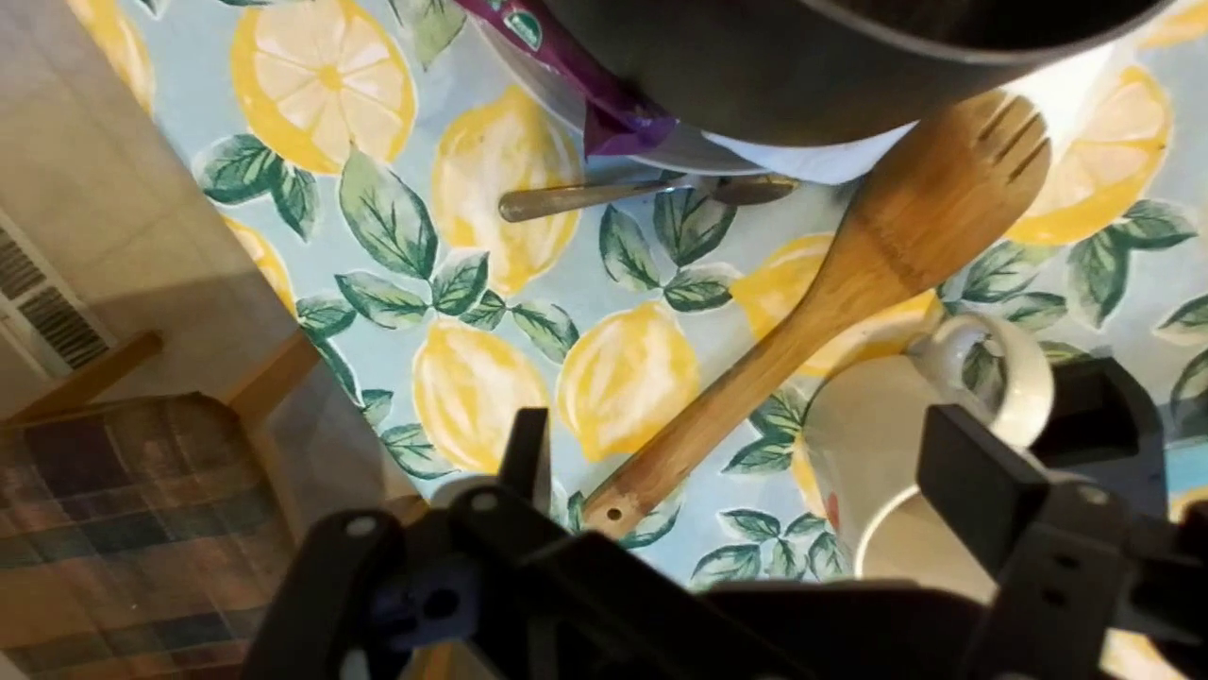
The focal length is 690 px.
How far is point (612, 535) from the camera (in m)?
0.369
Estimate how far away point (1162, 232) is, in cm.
29.6
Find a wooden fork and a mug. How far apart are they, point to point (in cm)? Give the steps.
Wooden fork: at (801, 322), depth ~ 30.4 cm
Mug: at (863, 431), depth ~ 27.8 cm
Gap across the image ~ 4.8 cm
Depth gap = 30.4 - 27.8 = 2.6 cm
Straight-line distance = sqrt(gap across the image**2 + depth gap**2) = sqrt(4.8**2 + 2.6**2) = 5.5 cm
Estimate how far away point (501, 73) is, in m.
0.287
